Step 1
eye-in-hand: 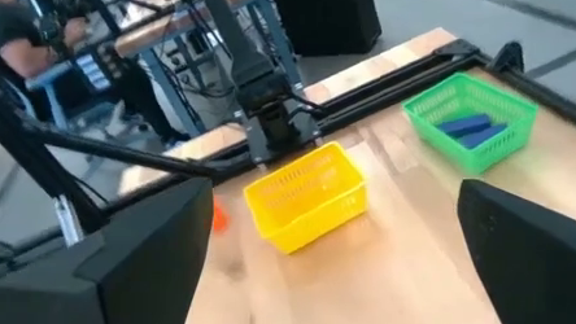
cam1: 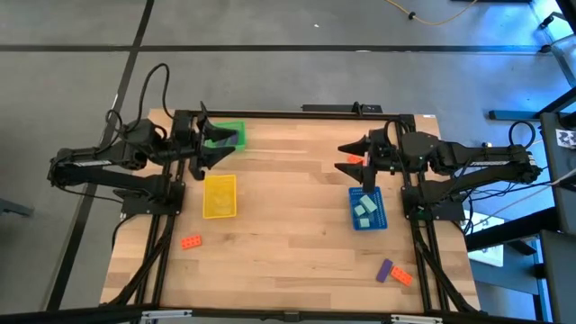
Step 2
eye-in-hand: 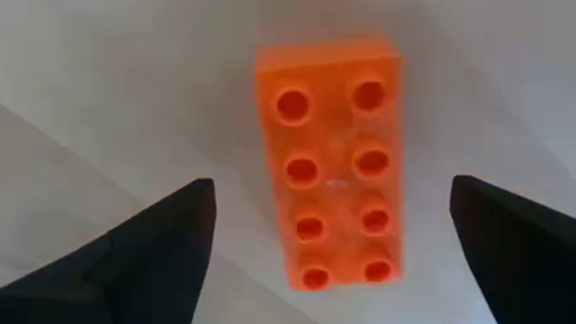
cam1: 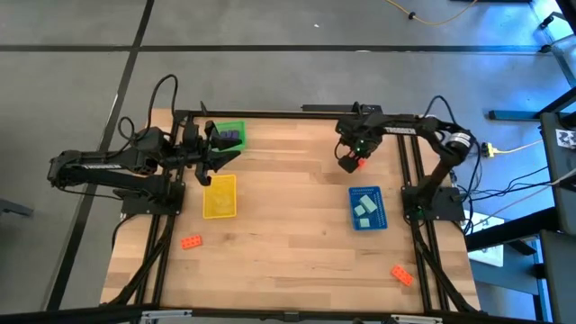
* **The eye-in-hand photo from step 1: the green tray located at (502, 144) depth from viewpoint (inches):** 21
